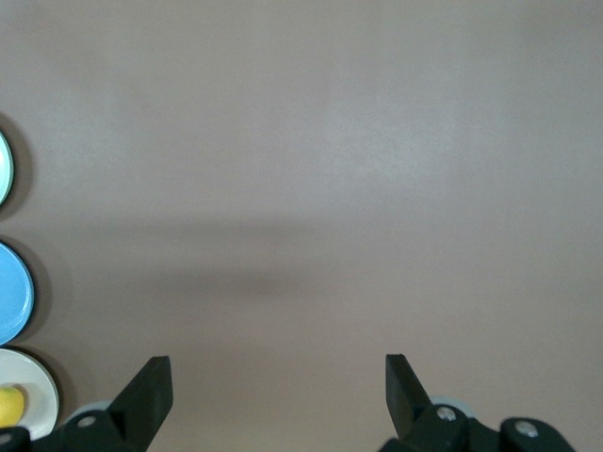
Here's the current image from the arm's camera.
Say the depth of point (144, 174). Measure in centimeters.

roughly 57.1 centimeters

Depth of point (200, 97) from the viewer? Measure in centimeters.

roughly 55.2 centimeters

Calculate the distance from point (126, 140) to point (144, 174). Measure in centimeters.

roughly 5.9 centimeters

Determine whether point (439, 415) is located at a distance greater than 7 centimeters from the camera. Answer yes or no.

yes

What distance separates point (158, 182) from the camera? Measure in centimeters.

roughly 57.2 centimeters

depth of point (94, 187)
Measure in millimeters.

roughly 578 millimeters

